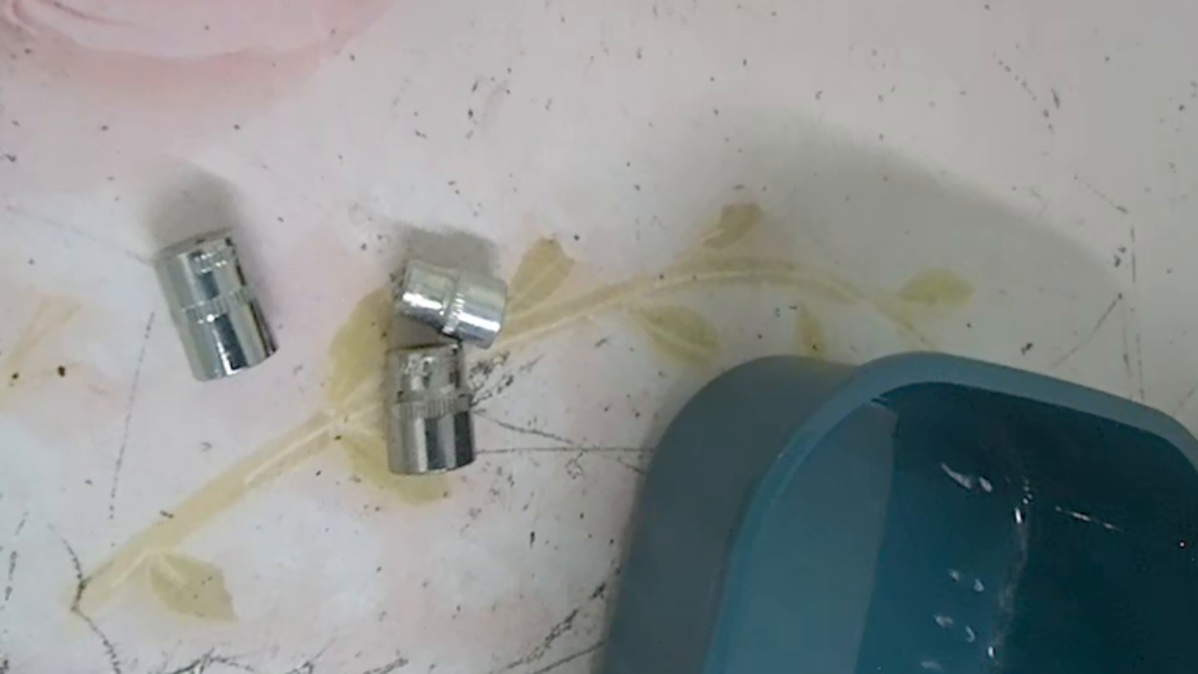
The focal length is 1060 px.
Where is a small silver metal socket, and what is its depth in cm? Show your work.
Pixel: (228, 341)
Edges: (189, 240), (238, 369)
Size in pixels = sqrt((238 - 189)**2 + (369 - 240)**2) = 138 px
Physical size ~ 2.6 cm
Distance from the camera = focal length * physical size / size in pixels = 1060 * 2.6 / 138 = 20.0 cm
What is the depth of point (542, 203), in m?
0.259
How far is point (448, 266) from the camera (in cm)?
24.9
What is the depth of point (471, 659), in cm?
26.0
